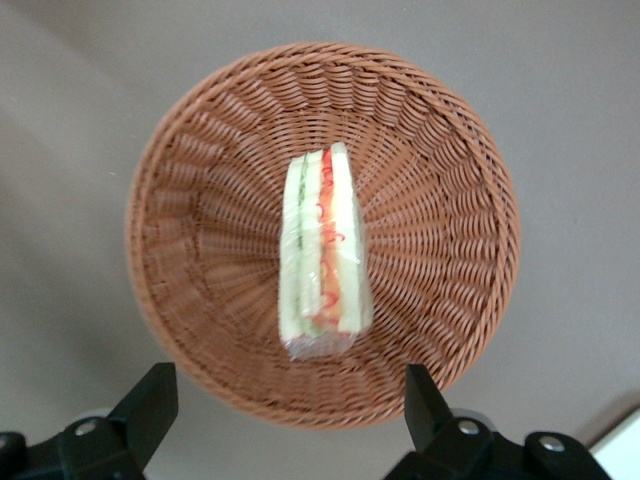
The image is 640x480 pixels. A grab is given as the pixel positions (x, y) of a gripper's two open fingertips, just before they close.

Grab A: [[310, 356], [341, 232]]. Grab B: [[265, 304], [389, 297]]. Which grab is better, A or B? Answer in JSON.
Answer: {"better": "B", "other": "slips"}

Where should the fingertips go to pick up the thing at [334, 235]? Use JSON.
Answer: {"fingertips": [[272, 268], [374, 262]]}

